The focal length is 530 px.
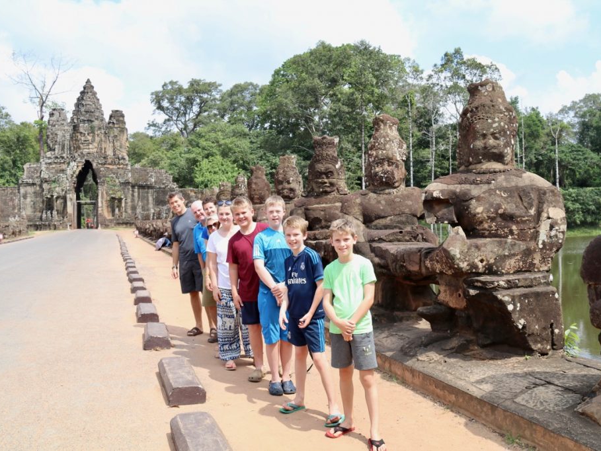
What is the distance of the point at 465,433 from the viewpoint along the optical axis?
3.40 meters

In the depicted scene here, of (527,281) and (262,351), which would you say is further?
(262,351)

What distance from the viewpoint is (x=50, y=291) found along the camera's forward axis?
9.91 metres

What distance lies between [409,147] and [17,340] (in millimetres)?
31294

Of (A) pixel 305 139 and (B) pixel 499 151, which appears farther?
(A) pixel 305 139

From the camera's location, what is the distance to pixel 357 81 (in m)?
33.0

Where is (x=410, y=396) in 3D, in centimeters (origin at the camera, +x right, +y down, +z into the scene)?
(87, 134, 413)

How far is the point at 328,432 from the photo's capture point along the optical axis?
11.6 feet

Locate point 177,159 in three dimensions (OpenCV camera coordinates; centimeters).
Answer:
(-1175, -629, 5066)

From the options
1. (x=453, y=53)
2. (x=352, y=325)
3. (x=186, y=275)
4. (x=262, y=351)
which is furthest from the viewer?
(x=453, y=53)

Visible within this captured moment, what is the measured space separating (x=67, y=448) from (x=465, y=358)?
294cm

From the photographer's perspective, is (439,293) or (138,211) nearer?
(439,293)

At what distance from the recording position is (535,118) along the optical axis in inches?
1531

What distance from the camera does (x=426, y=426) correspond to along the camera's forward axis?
140 inches

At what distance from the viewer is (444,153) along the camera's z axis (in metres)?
37.2

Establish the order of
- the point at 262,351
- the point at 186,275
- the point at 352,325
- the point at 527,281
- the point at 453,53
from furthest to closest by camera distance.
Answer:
the point at 453,53 → the point at 186,275 → the point at 262,351 → the point at 527,281 → the point at 352,325

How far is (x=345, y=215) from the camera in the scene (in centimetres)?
648

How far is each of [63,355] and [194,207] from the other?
218 centimetres

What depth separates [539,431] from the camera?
2986 millimetres

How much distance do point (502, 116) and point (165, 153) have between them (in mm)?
56931

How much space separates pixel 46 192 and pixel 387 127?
149ft

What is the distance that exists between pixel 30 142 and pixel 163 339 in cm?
6355

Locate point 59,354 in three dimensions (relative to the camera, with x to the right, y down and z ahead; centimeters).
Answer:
(-254, 136, 561)
